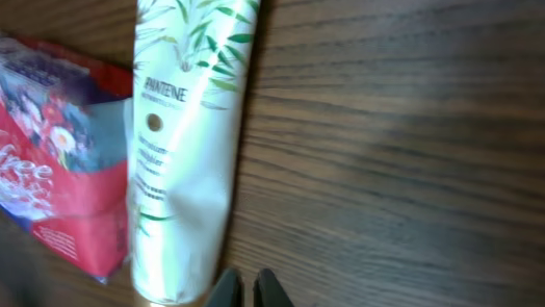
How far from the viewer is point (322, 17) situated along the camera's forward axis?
14.1 cm

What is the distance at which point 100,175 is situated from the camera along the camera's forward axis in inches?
6.61

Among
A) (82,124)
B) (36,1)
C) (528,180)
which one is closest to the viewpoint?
(528,180)

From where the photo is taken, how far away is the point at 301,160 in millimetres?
166

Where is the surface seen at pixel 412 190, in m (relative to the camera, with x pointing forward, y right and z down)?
(0.147, 0.059, 0.016)

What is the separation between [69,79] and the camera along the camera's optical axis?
0.165 m

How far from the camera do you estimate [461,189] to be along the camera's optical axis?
0.453ft

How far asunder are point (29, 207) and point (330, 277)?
17.5cm

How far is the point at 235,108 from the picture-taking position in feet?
0.502

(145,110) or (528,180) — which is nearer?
(528,180)

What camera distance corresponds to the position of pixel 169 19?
0.151 meters

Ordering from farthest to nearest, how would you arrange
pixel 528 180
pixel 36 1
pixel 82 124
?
pixel 36 1, pixel 82 124, pixel 528 180

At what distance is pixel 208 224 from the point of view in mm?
175

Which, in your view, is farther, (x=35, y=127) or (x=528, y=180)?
(x=35, y=127)

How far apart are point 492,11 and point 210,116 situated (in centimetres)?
10.8

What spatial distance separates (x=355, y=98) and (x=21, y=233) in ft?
1.307

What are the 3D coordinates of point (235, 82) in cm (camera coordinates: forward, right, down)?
(14.5, -1.6, -3.0)

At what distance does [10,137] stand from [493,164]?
0.743 feet

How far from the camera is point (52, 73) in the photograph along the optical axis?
167 millimetres

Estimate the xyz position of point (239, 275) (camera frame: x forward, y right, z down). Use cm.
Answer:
(21.2, -2.1, 7.8)

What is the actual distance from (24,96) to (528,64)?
0.213 meters

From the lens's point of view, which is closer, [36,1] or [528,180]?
[528,180]

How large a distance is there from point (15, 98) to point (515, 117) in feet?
0.725
